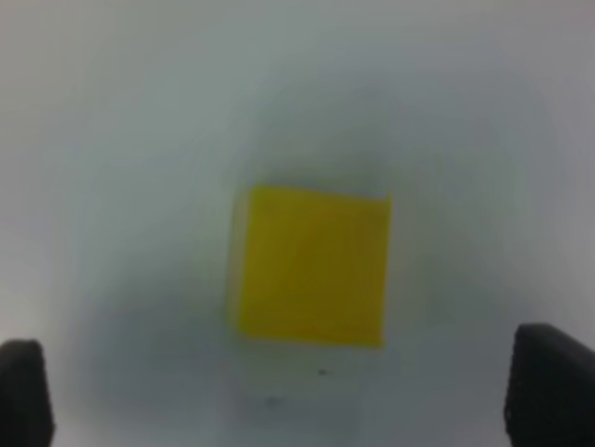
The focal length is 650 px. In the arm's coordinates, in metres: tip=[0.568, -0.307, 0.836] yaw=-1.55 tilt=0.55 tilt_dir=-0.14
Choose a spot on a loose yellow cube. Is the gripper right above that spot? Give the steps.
Loose yellow cube: at (311, 264)
Where the gripper would land: (234, 341)
Gap right in the image ≈ 0.016 m
Gap up in the image ≈ 0.022 m
Image right, in the arm's axes = (cos(yaw), sin(yaw)) = (cos(-1.55), sin(-1.55)) = (0.021, -1.000)
Image up, in the arm's axes = (-sin(yaw), cos(yaw)) = (1.000, 0.021)
Move = gap right · image right + gap up · image up = 0.016 · (0.021, -1.000) + 0.022 · (1.000, 0.021) = (0.022, -0.016) m
New position = tip + move = (0.568, -0.307) + (0.022, -0.016) = (0.590, -0.323) m
Distance to move = √(0.022² + (-0.016)²) = 0.027 m
Lined up (within 0.02 m)? 0.027 ≥ 0.02, so no
